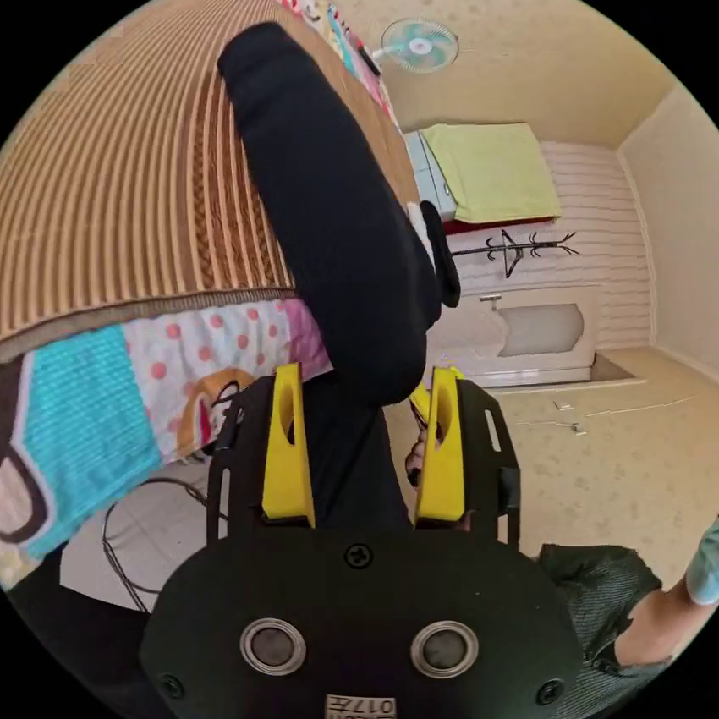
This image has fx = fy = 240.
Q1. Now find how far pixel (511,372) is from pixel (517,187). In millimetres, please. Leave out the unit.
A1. 1751

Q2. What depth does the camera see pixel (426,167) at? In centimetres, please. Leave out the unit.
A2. 156.0

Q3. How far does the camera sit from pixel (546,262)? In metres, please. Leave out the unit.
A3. 1.724

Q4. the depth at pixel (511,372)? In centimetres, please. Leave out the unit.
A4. 214.9

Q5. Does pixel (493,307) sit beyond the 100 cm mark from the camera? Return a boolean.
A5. True

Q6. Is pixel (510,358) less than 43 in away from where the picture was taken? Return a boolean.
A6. False

